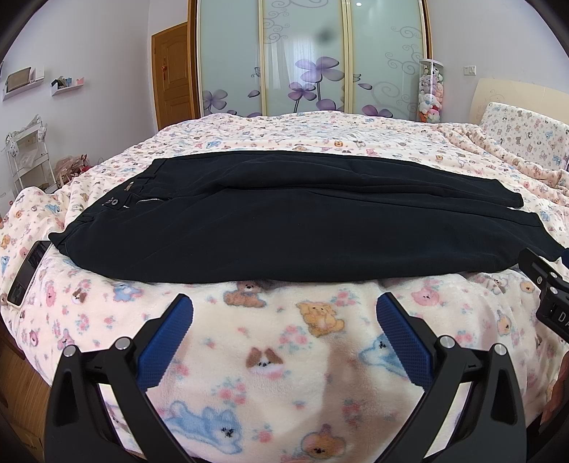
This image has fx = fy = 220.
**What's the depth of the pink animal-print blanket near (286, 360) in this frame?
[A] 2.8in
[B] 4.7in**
[B]

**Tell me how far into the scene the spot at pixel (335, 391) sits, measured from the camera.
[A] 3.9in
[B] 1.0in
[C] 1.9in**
[A]

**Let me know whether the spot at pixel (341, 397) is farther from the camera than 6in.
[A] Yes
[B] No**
[B]

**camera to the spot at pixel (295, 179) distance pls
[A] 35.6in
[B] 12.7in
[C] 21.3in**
[B]

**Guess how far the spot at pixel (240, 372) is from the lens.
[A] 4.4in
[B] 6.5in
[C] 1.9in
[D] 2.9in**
[A]

